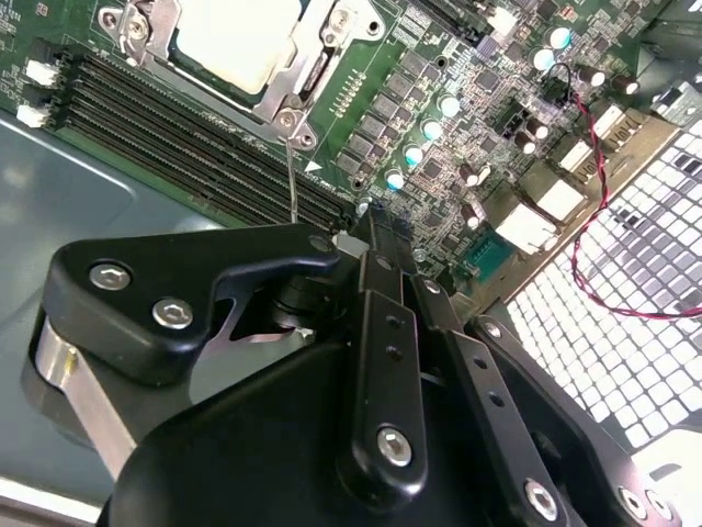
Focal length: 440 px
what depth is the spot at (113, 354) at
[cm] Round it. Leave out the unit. 7
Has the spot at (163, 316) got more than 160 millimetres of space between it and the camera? nope
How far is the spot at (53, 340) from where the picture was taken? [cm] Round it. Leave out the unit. 7
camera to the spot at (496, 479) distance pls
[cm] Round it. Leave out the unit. 7
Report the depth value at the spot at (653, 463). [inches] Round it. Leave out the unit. 5
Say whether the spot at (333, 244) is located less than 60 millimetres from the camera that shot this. nope
